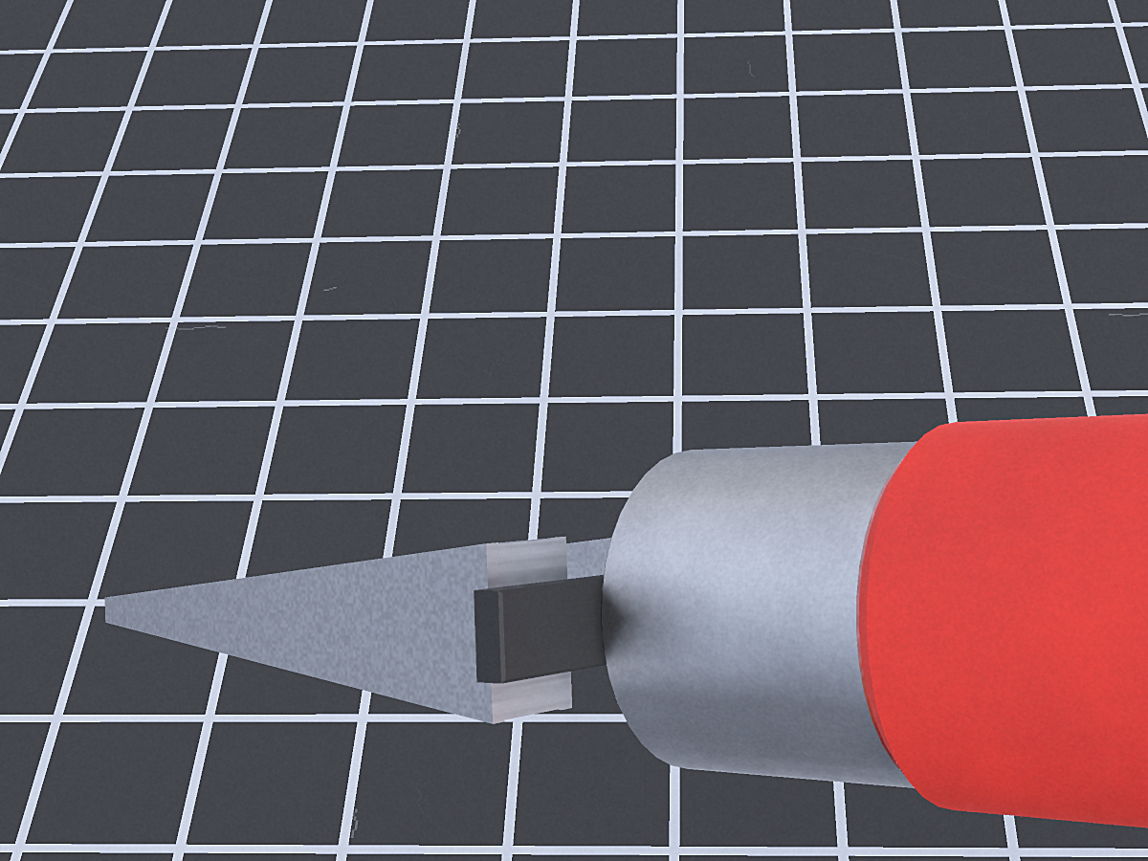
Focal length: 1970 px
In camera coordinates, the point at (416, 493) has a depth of 73.8 cm.
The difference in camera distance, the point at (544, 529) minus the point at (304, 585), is 37.2 cm.
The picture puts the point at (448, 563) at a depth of 32.0 cm.
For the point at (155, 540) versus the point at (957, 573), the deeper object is the point at (155, 540).
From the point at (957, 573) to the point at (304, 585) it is 12.2 cm.
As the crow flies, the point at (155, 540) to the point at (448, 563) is 42.9 cm.
